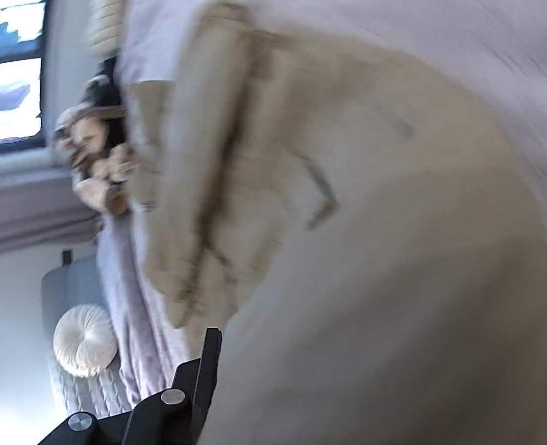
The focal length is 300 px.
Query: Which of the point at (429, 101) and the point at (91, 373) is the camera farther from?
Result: the point at (91, 373)
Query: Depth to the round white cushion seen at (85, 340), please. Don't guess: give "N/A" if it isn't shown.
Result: 117 centimeters
